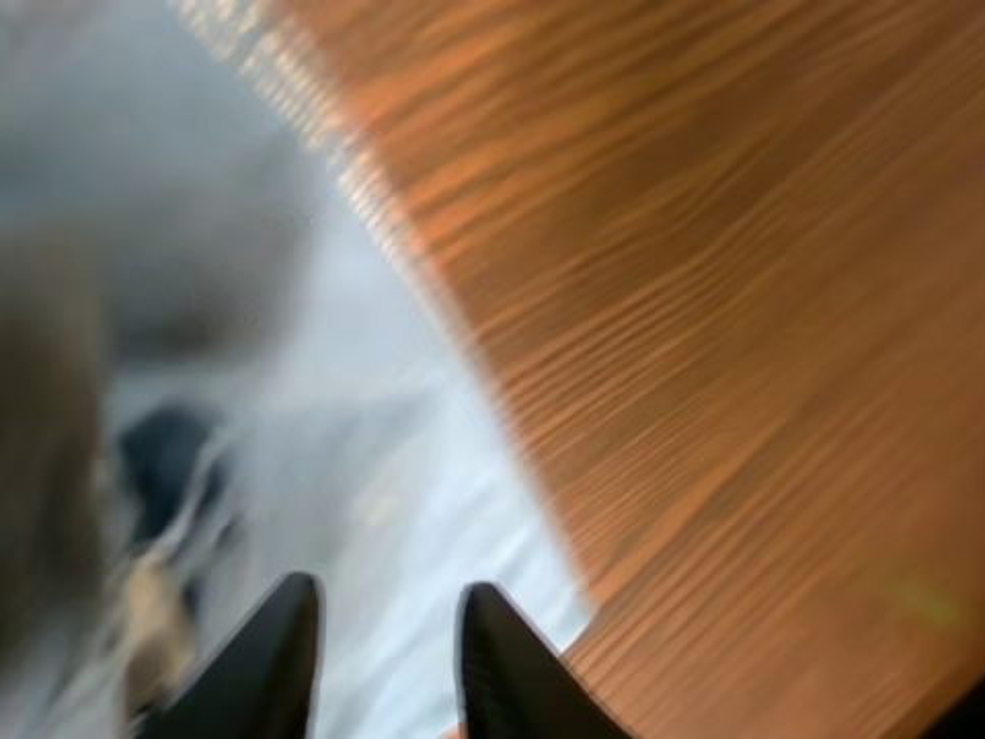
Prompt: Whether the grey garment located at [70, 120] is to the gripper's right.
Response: no

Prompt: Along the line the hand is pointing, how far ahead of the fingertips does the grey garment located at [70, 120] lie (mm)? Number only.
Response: 75

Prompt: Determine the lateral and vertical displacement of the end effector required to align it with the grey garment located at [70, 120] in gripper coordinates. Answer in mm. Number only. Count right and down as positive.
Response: -66, -59

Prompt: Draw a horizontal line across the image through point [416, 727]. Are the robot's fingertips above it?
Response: yes

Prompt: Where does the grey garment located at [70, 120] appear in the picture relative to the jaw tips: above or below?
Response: above

